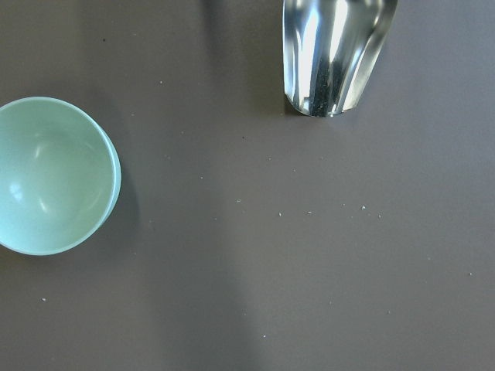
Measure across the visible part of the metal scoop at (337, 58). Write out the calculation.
Real size ≈ 8.6 cm
Opposite edges: (282, 58), (377, 58)
Size in pixels = 377 − 282 = 95 px
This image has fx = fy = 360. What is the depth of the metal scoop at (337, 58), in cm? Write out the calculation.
Depth = focal length × real size / size in pixels = 360 × 8.6 / 95 = 32.6 cm
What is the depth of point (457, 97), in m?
0.341
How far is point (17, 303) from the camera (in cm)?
36.6
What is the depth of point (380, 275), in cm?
35.0
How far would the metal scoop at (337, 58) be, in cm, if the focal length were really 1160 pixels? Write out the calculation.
Depth = focal length × real size / size in pixels = 1160 × 8.6 / 95 = 105.0 cm
